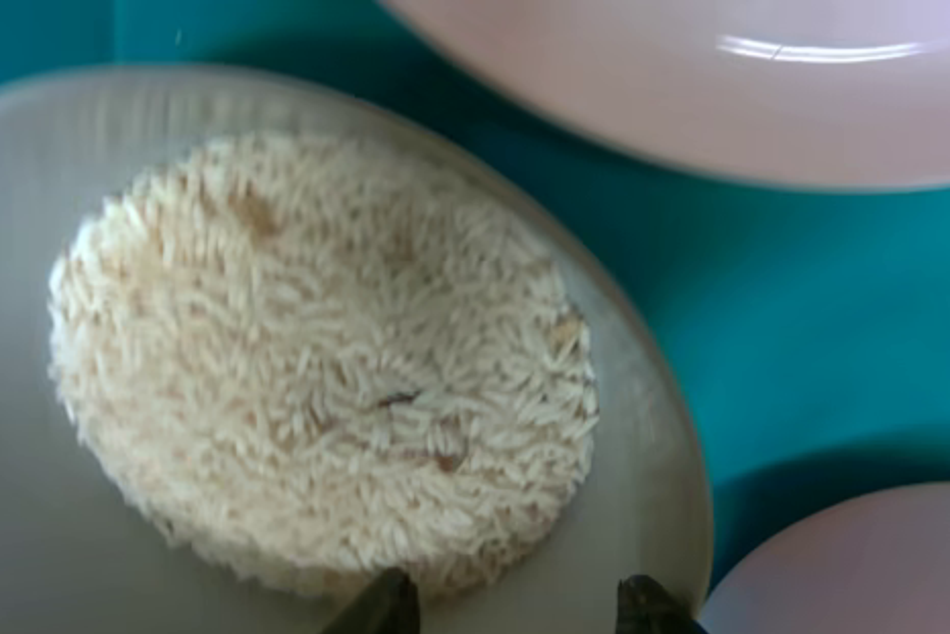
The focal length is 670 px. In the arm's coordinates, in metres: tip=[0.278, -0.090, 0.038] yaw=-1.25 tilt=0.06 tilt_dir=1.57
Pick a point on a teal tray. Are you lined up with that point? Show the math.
Teal tray: pixel (914, 337)
Spot straight below the gripper: (524, 479)
Error right in the image ≈ 0.070 m
Error up in the image ≈ 0.026 m
Image right, in the arm's axes = (cos(yaw), sin(yaw)) = (cos(-1.25), sin(-1.25)) = (0.315, -0.949)
Image up, in the arm's axes = (-sin(yaw), cos(yaw)) = (0.949, 0.315)
Move = error right × image right + error up × image up = 0.070 × (0.315, -0.949) + 0.026 × (0.949, 0.315) = (0.047, -0.058) m
New position = tip + move = (0.278, -0.090) + (0.047, -0.058) = (0.325, -0.148) m
Length of the move = √(0.047² + (-0.058)²) = 0.075 m
Lined up (within 0.02 m)? 0.075 ≥ 0.02, so no
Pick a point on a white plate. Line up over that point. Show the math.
White plate: pixel (792, 92)
Spot straight below the gripper: (524, 479)
Error right in the image ≈ 0.037 m
Error up in the image ≈ 0.068 m
Image right, in the arm's axes = (cos(yaw), sin(yaw)) = (cos(-1.25), sin(-1.25)) = (0.315, -0.949)
Image up, in the arm's axes = (-sin(yaw), cos(yaw)) = (0.949, 0.315)
Move = error right × image right + error up × image up = 0.037 × (0.315, -0.949) + 0.068 × (0.949, 0.315) = (0.076, -0.014) m
New position = tip + move = (0.278, -0.090) + (0.076, -0.014) = (0.354, -0.104) m
Length of the move = √(0.076² + (-0.014)²) = 0.077 m
Lined up to begin with (within 0.02 m)? 0.077 ≥ 0.02, so no
